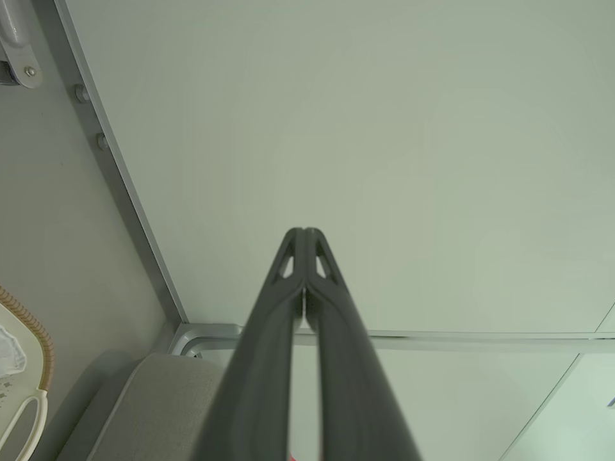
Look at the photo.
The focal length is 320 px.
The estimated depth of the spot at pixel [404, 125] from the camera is 52.2 centimeters.
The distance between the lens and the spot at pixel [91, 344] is 62.8 centimeters.
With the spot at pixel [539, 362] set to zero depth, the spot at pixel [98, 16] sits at -35.3 centimeters.
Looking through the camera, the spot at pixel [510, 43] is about 43.4 centimeters away.
